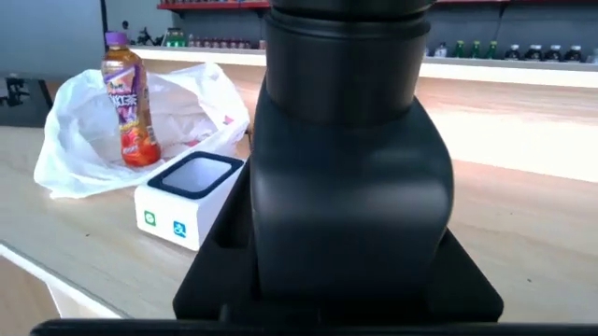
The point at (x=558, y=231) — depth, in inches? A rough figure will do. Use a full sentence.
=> Looking through the camera, the point at (x=558, y=231) is about 14 inches away.
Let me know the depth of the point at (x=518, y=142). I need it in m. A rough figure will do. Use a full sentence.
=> Along the camera's viewing axis, the point at (x=518, y=142) is 0.50 meters out.
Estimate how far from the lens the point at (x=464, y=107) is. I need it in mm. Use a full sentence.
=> The camera sees the point at (x=464, y=107) at a depth of 514 millimeters.
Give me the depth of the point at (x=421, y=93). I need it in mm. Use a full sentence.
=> The z-distance from the camera to the point at (x=421, y=93) is 539 millimeters.
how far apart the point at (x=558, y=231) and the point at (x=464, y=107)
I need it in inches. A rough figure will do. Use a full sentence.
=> The point at (x=558, y=231) and the point at (x=464, y=107) sit about 9 inches from each other.
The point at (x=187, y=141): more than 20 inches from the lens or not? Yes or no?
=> yes
